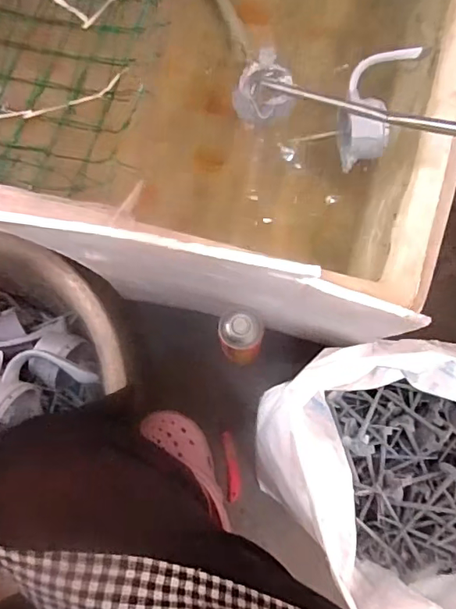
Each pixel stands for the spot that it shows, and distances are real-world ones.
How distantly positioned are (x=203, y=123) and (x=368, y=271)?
40.8 cm

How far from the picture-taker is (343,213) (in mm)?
873

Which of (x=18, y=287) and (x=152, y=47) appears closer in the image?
(x=152, y=47)

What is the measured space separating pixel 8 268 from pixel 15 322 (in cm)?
11.5

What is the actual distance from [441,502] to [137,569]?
427 millimetres

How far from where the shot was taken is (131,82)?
0.782 meters

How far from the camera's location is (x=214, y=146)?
92.0cm

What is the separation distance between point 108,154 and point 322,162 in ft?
1.182

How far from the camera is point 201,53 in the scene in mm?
952

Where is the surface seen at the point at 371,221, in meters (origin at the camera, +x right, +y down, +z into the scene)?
(0.231, -0.134, 0.812)

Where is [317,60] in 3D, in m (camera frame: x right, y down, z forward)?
(0.177, -0.481, 1.007)

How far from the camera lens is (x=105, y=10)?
82.6 centimetres

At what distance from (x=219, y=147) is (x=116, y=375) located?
17.85 inches

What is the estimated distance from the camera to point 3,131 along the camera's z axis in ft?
2.569

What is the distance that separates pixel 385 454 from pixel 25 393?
0.536 meters

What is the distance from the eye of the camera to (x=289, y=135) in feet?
2.900

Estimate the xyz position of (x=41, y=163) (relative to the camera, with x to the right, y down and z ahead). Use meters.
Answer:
(-0.282, -0.213, 0.771)

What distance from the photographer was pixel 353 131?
29.98 inches

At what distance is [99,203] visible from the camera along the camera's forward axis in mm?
740

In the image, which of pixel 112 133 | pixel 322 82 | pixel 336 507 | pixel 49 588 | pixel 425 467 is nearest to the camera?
pixel 49 588

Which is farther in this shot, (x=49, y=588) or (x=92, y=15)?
(x=92, y=15)

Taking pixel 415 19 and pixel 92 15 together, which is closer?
pixel 92 15

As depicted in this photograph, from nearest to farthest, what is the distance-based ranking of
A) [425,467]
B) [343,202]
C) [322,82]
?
1. [425,467]
2. [343,202]
3. [322,82]
